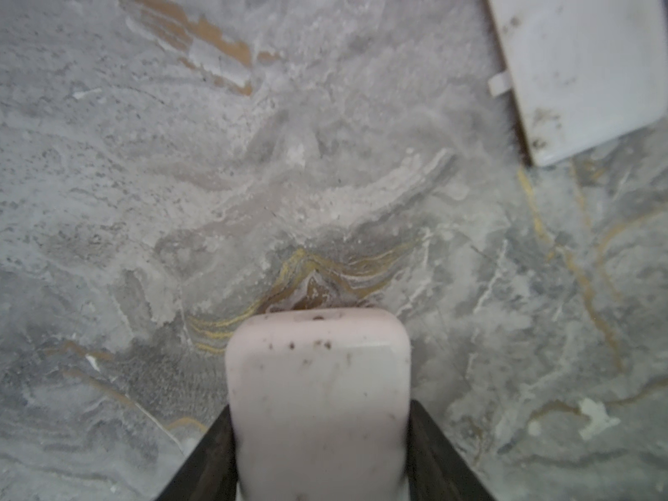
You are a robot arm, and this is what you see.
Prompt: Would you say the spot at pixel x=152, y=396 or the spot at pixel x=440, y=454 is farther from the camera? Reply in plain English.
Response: Between the spot at pixel x=152, y=396 and the spot at pixel x=440, y=454, the greater distance from the camera belongs to the spot at pixel x=152, y=396.

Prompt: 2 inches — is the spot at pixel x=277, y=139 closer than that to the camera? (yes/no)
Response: No

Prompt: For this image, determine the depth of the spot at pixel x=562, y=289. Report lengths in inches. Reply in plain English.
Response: The distance from the camera to the spot at pixel x=562, y=289 is 3.5 inches.

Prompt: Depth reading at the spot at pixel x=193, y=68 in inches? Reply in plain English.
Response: The scene depth at the spot at pixel x=193, y=68 is 3.3 inches.

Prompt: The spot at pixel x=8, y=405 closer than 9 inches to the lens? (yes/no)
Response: Yes

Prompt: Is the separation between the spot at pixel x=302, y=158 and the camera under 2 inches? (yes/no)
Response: No

